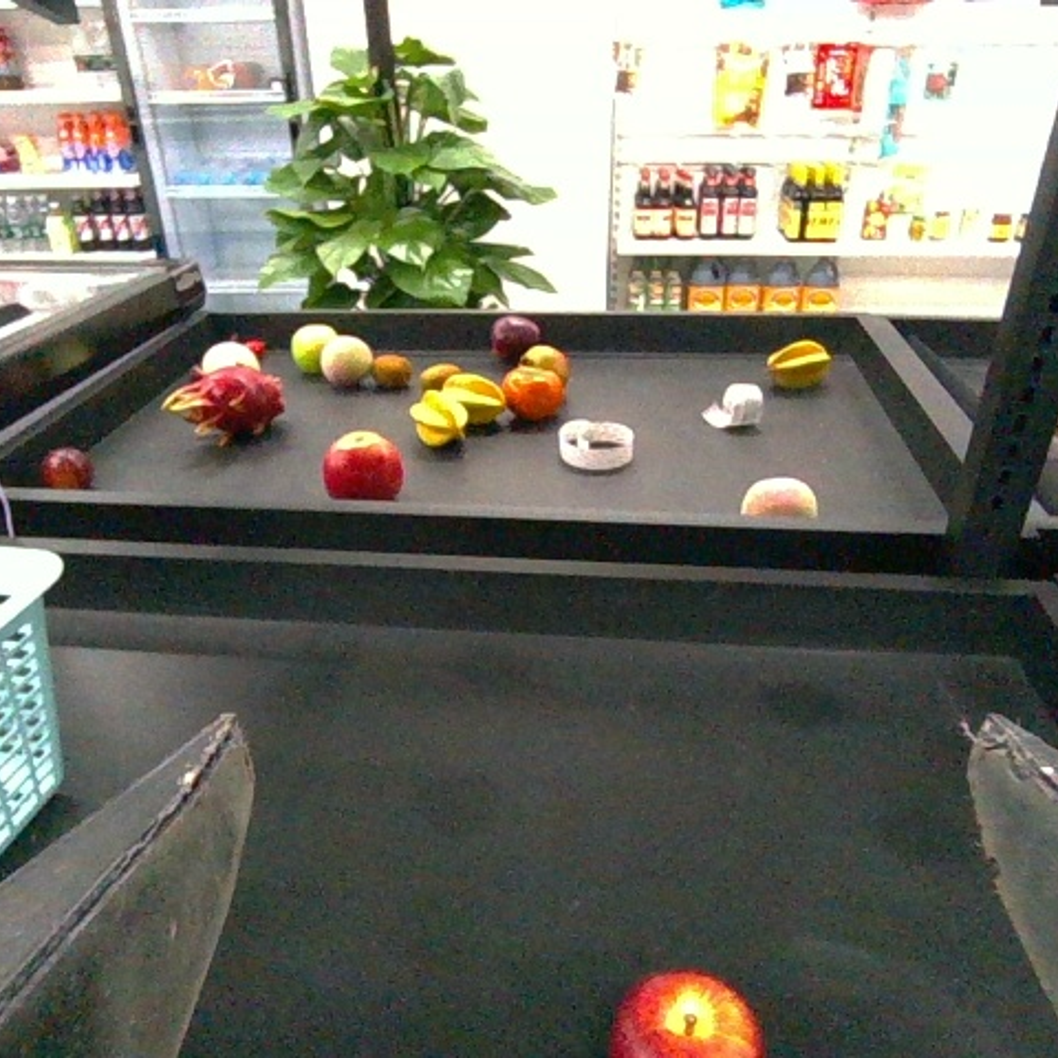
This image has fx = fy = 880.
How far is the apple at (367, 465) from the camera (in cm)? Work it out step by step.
Actual size ≈ 9.3 cm
Opposite edges: (322, 465), (402, 465)
Apparent size = 402 - 322 = 80 px
Depth = focal length * actual size / apparent size = 880 * 9.3 / 80 = 102.3 cm
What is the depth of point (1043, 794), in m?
0.086
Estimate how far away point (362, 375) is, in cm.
141.5
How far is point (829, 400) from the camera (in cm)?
133.3
